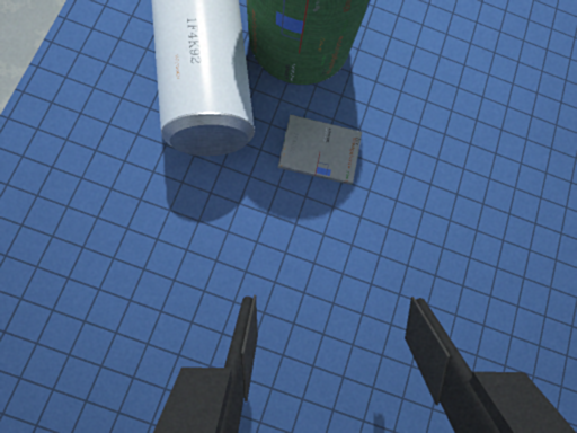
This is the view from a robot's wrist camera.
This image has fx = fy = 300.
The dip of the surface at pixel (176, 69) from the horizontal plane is 24 deg.
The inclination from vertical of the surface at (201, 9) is 78 deg.
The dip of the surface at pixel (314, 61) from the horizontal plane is 90 deg.
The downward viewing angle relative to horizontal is 80 deg.
